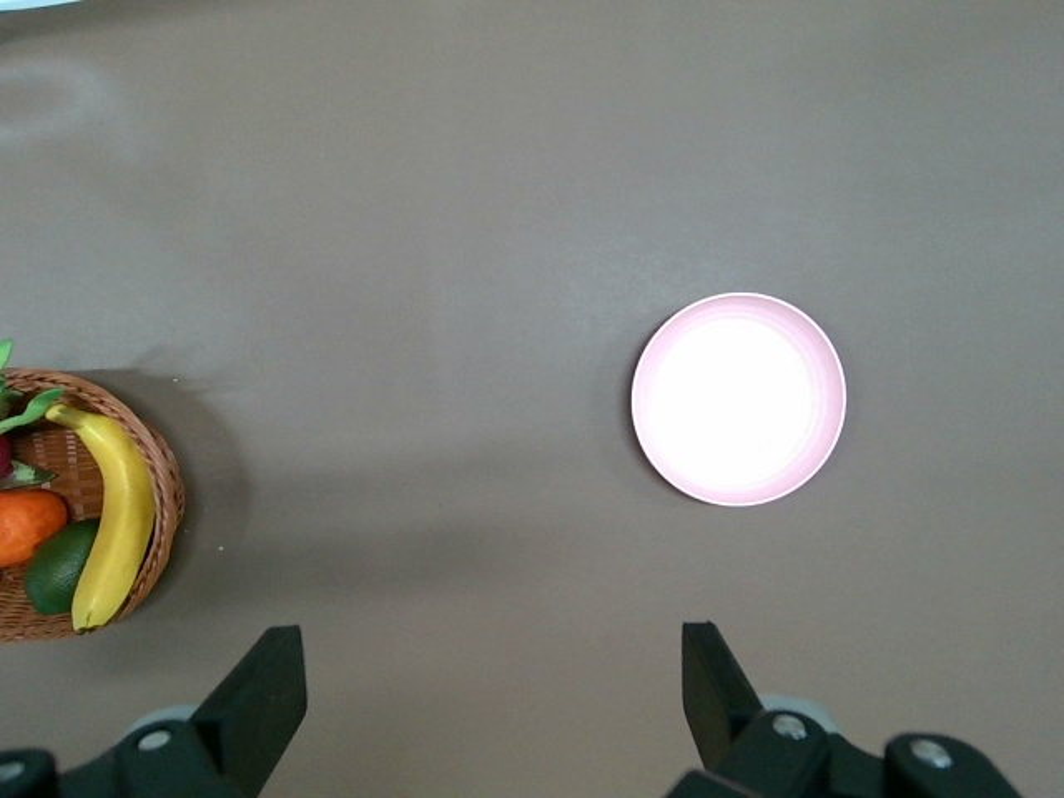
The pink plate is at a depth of 60.6 centimeters.
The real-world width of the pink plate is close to 19.9 centimeters.
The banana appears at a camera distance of 56.6 centimeters.
